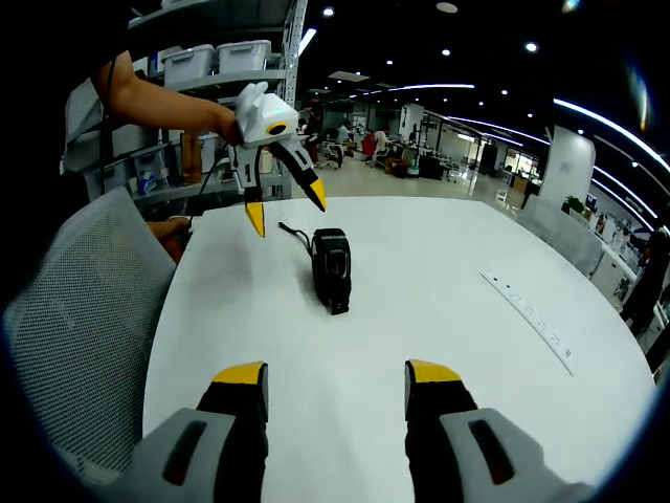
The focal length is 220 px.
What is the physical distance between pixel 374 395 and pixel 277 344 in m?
0.123

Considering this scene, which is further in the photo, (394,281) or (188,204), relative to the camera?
(188,204)

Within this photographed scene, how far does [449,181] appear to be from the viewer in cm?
452.3

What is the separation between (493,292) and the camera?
34.0cm

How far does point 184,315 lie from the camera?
0.248 meters

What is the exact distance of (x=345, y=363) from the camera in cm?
22.6

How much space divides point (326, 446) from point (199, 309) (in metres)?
0.240

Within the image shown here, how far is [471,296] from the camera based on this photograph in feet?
1.086

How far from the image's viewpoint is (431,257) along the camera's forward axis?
0.424 meters

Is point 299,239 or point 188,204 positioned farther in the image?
point 188,204

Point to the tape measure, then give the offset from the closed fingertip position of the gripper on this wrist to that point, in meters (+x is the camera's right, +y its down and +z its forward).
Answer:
(332,267), offset (-0.013, -0.051, 0.152)

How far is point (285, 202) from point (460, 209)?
0.630 m

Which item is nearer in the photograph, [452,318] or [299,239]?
[452,318]

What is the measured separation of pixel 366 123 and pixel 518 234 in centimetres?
597.9

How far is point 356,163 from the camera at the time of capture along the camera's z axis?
16.534ft

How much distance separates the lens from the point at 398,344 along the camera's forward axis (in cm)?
25.0

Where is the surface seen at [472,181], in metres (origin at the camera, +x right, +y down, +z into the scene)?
(3.121, -1.808, 4.286)

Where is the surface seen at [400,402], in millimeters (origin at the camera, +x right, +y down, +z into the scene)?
(62, 147, 185)
